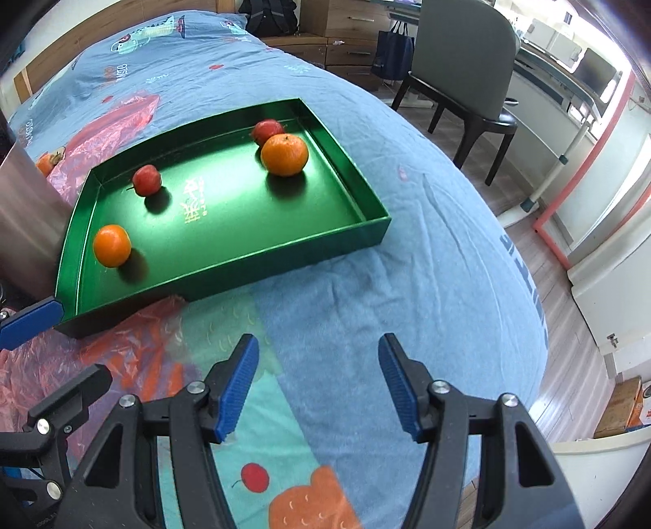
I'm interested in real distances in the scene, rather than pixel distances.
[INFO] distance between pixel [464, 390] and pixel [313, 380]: 0.106 meters
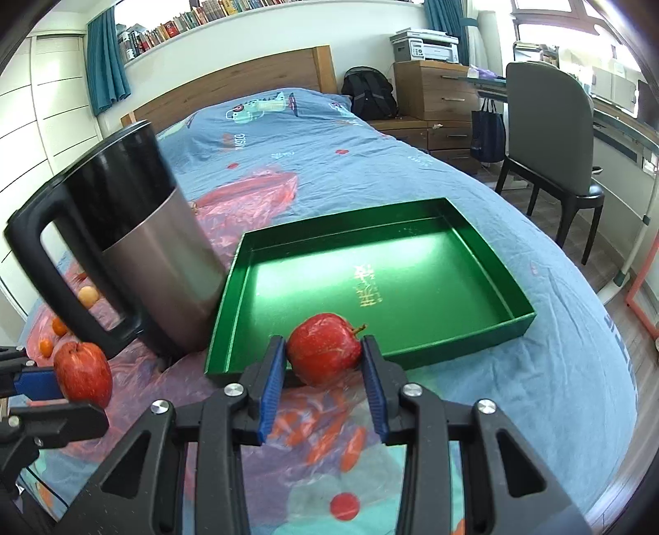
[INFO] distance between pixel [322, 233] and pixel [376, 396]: 0.291 meters
